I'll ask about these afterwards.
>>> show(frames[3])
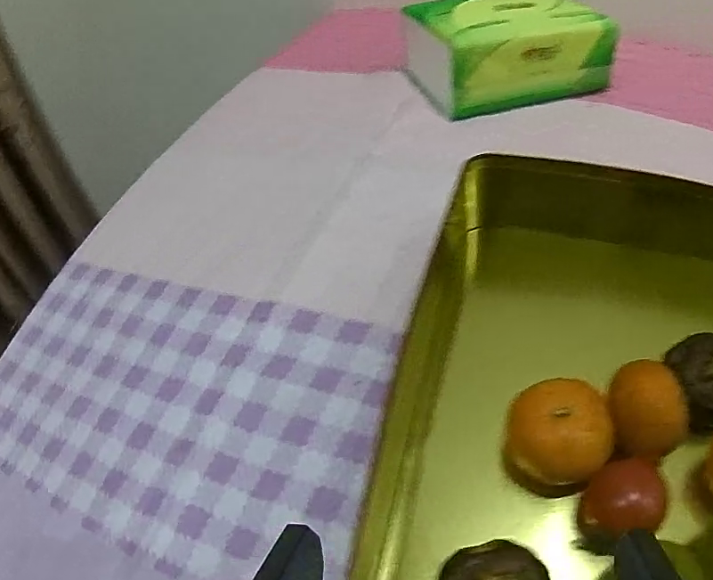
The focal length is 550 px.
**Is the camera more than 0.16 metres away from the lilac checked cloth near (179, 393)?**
yes

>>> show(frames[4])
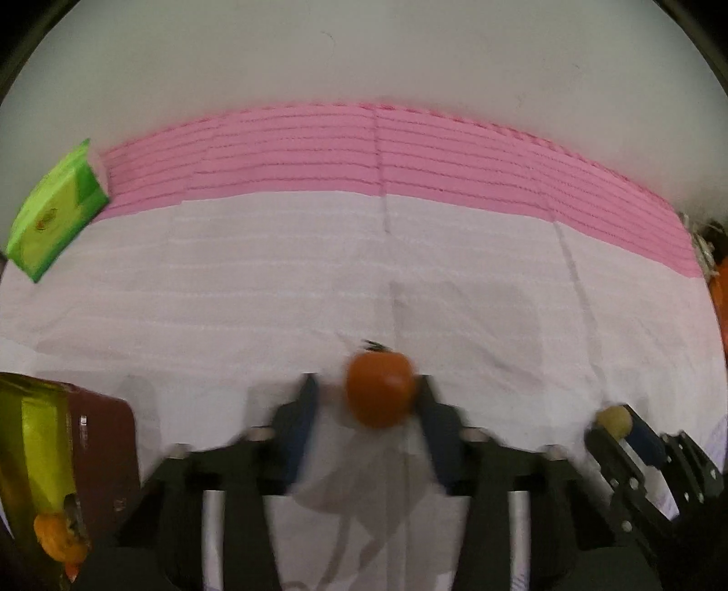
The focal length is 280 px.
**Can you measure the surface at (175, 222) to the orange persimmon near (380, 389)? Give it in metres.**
approx 0.179 metres

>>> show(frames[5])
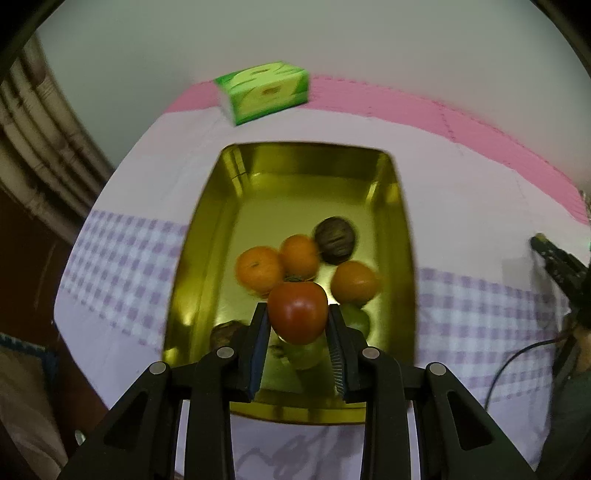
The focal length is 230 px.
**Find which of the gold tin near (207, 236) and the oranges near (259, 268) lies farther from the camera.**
The gold tin is more distant.

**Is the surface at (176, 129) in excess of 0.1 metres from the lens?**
yes

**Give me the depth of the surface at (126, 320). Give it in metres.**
That's 0.182 metres.

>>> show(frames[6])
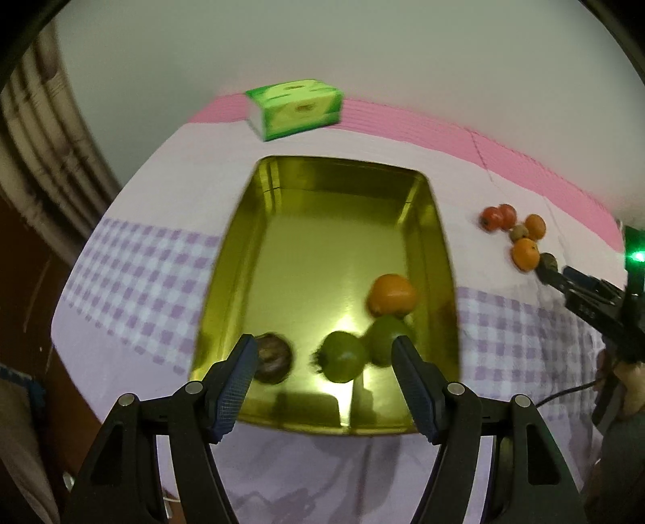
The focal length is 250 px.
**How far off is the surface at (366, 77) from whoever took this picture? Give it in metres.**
Roughly 0.368 metres from the viewpoint.

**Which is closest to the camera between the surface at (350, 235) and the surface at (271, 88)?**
The surface at (350, 235) is closer.

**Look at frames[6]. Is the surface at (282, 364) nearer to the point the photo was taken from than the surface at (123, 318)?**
yes

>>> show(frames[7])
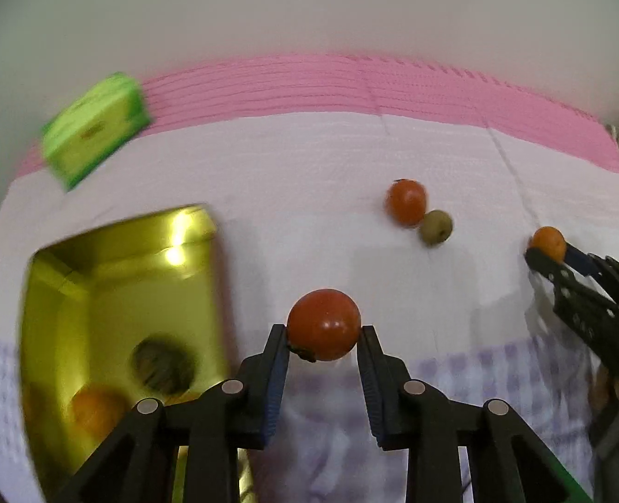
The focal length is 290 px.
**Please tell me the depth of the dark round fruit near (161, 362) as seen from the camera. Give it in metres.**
The depth is 0.142 metres.

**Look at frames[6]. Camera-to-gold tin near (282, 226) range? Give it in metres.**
It's roughly 0.241 metres from the lens.

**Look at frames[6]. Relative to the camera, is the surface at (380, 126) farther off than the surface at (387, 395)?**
yes

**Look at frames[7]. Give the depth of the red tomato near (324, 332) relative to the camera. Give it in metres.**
About 0.110 metres from the camera.

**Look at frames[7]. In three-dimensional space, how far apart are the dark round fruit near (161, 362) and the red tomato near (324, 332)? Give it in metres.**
It comes to 0.104 metres.

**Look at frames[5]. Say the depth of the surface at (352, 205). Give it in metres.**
About 0.227 metres.

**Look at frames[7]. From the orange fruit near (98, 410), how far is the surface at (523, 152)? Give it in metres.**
Looks like 0.483 metres.

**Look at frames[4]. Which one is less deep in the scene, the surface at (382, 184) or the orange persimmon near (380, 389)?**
Looks like the orange persimmon near (380, 389).

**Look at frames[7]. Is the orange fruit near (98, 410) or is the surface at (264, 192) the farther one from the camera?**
The surface at (264, 192) lies farther out.

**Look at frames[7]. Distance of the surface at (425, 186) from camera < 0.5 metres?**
yes

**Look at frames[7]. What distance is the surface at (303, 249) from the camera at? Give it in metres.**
Depth: 0.203 metres.

